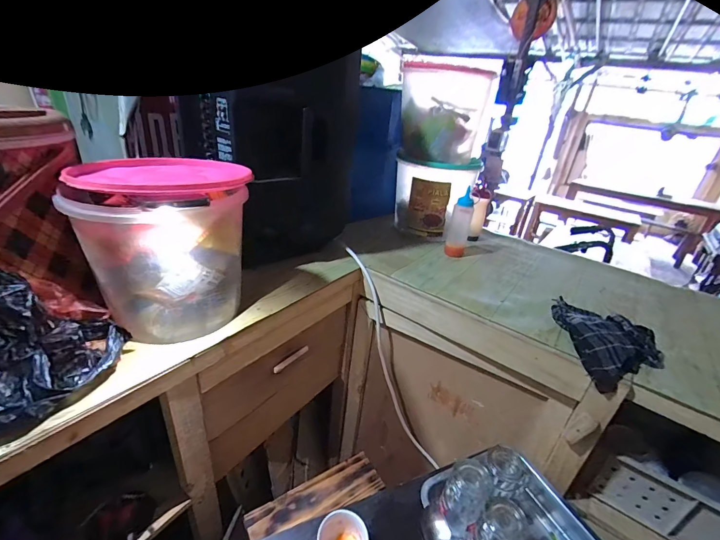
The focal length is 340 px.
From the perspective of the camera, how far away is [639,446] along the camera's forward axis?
791 millimetres

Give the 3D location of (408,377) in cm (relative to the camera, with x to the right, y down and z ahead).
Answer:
(13.0, 28.5, 91.1)

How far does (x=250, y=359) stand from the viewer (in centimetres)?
66.1

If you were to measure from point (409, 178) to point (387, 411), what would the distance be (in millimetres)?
676

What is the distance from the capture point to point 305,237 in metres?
0.83

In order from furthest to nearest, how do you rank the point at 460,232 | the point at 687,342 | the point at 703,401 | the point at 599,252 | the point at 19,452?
the point at 599,252, the point at 460,232, the point at 687,342, the point at 703,401, the point at 19,452

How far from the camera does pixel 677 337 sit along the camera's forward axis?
27.22 inches

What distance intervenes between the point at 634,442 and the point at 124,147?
151.8cm

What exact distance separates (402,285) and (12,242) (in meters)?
0.68

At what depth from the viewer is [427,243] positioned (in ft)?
3.43

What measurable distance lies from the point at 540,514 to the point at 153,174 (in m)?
0.94

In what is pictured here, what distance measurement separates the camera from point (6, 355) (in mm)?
438

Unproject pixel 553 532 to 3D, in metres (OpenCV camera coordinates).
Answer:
(0.362, 0.491, 0.641)

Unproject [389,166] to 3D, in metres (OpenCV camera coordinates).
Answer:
(0.098, -0.351, 1.157)

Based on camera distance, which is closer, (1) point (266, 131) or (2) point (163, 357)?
(2) point (163, 357)

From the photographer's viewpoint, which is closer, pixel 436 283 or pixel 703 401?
pixel 703 401

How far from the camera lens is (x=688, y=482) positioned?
0.78 m

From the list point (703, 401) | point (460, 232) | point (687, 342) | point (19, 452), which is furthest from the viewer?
point (460, 232)

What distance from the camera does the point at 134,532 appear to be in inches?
23.06

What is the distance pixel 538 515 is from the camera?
2.172 ft

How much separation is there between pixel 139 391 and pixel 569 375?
72.4cm

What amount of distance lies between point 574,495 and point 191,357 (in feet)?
2.77

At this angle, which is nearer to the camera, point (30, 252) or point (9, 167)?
point (9, 167)
